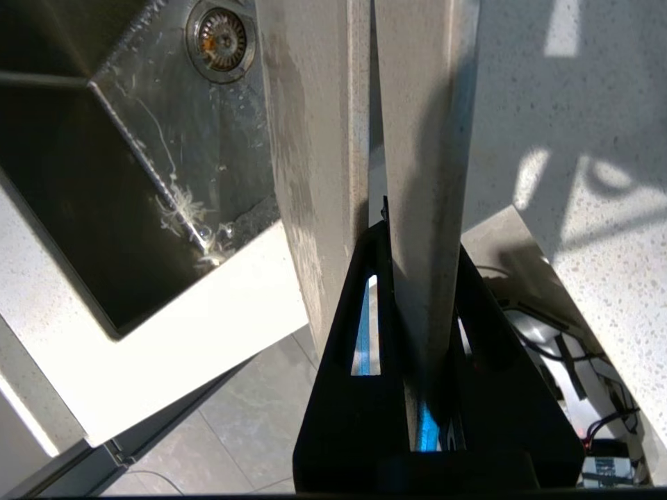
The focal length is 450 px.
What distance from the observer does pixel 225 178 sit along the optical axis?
0.765m

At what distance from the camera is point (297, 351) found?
5.172 ft

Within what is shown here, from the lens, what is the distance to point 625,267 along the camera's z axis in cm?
32.4

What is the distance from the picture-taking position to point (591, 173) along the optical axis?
31.6cm

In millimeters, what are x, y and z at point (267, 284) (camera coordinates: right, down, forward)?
(-66, 34, 455)

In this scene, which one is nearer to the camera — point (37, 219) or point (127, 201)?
point (37, 219)

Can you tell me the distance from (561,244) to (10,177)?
2.365ft

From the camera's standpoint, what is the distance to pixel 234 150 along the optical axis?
2.444 feet

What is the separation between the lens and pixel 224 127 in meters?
0.740

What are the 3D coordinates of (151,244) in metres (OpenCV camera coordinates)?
(-0.306, -0.009, 0.777)

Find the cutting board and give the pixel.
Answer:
[429, 153]

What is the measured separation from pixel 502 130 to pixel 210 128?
1.792 ft

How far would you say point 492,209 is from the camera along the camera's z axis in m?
0.349

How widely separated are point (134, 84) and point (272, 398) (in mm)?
1221

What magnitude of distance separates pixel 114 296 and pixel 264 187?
27.9 cm

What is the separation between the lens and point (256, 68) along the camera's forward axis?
0.689 metres

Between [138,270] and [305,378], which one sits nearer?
[138,270]

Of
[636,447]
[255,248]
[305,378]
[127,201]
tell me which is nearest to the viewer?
[255,248]
